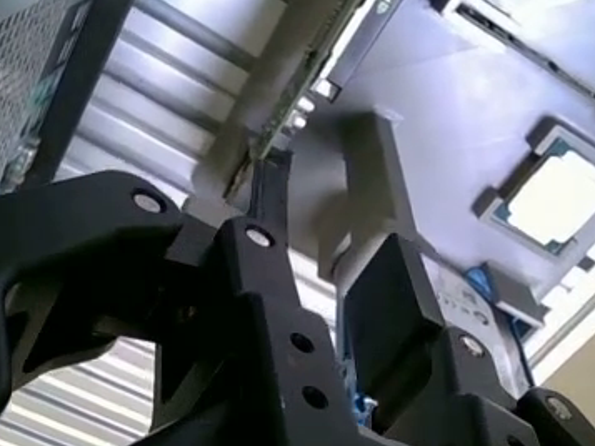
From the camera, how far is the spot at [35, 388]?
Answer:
Approximately 45.1 centimetres.
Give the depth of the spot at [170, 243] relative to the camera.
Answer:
Approximately 11.0 centimetres.
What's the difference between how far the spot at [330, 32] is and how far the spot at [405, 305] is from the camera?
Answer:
Approximately 13.7 centimetres.
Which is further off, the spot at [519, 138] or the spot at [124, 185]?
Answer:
The spot at [519, 138].
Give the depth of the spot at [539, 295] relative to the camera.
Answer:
Approximately 39.3 centimetres.
